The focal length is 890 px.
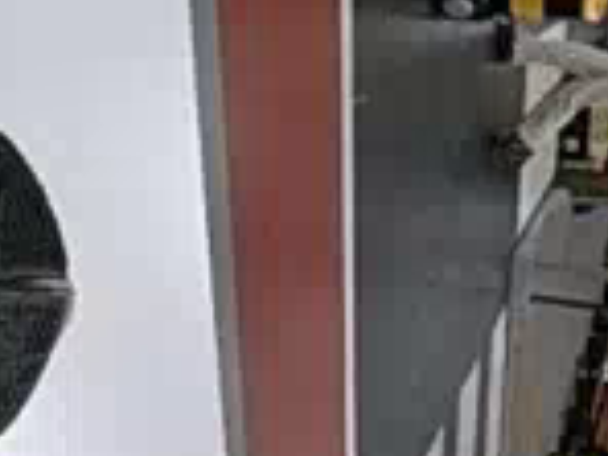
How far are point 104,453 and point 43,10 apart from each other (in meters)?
0.253

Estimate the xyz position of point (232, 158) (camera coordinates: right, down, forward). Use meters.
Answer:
(-0.187, -0.183, 2.403)

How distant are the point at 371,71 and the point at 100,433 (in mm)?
3000

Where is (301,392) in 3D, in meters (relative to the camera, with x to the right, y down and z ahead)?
(-0.004, 0.568, 3.045)

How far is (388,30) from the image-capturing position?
3.539 metres

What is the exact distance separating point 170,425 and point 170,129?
0.638 feet

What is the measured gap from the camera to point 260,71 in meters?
2.520

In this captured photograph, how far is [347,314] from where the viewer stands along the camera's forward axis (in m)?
3.413

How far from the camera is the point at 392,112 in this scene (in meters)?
3.675

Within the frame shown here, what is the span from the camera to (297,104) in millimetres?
2788

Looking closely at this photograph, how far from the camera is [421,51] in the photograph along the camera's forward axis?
396.0 cm

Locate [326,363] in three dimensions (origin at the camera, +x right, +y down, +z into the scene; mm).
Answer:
(87, 499, 3244)

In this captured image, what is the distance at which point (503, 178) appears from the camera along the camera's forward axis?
602.1cm

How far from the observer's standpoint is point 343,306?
3342 mm

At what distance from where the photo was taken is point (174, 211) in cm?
57.4

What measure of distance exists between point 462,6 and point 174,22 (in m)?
3.588

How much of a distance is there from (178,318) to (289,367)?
236.5 cm

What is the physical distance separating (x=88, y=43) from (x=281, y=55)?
220.4 centimetres
